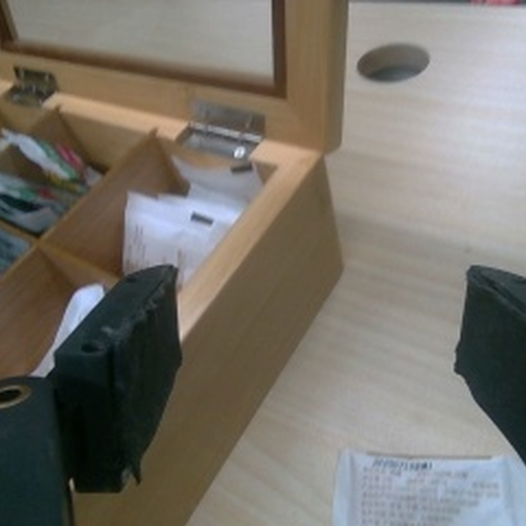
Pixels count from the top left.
Input: If the items were numbered upward starting from the bottom of the picture, which of the small white packet near (393, 489) or the lid gets the smaller number?
Output: The small white packet
Input: If the hinge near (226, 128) tows the small white packet near (393, 489) behind it, which way is the pair heading in the image, right or left?
Output: Left
Input: To grab the small white packet near (393, 489) from the side while staying clear of the hinge, approach from its right or left side, camera's view?
Output: Right
Input: Suppose a half-photo thumbnail must include the lid. Which half, right or left, should it show?
Output: Left
